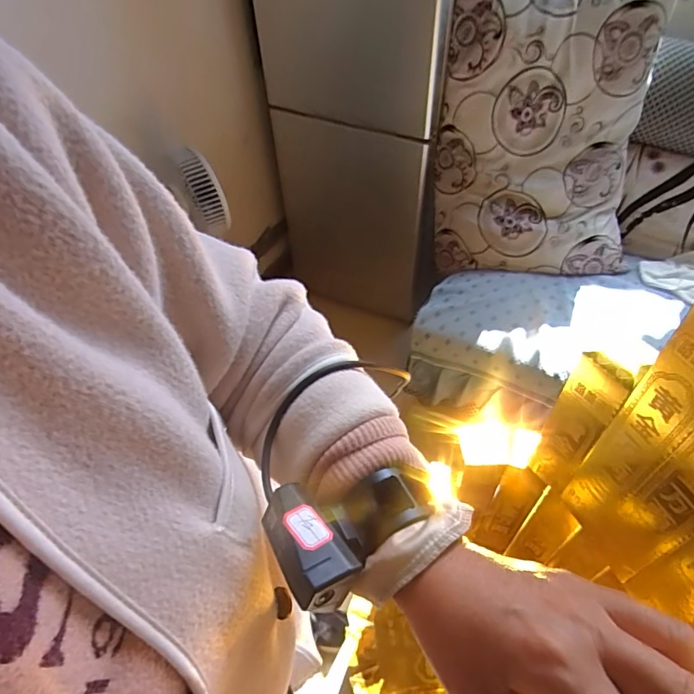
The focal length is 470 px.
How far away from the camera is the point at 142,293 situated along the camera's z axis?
219 millimetres

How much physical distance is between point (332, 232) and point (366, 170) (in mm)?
292

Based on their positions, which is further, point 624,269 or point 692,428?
point 624,269

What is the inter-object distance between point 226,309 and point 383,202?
1521 mm

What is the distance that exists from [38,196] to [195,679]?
21.5 cm

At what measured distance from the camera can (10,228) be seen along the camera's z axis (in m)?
0.18

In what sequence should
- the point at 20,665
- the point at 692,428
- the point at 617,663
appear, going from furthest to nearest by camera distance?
1. the point at 692,428
2. the point at 617,663
3. the point at 20,665

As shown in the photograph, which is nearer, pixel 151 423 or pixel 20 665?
pixel 20 665

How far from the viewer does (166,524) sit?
0.677 ft

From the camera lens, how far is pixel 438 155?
147.9 centimetres

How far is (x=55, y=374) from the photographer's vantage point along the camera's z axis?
17.3cm

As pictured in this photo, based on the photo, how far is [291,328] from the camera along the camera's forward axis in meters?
0.33

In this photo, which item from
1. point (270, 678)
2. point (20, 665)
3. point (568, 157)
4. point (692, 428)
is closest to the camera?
point (20, 665)

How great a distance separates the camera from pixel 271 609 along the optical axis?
0.29 metres

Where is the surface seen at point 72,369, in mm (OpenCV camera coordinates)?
(-99, 10, 177)

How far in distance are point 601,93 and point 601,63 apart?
6.5 cm

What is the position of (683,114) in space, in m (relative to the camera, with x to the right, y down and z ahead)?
(0.946, -0.633, 1.367)

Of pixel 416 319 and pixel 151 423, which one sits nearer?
pixel 151 423

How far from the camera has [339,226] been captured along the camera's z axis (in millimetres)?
1854

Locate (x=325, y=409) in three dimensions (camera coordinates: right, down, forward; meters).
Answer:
(-0.013, 0.042, 0.292)

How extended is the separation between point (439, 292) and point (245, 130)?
3.121 ft

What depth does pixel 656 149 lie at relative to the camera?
1.41 meters

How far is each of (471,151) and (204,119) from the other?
1037 millimetres
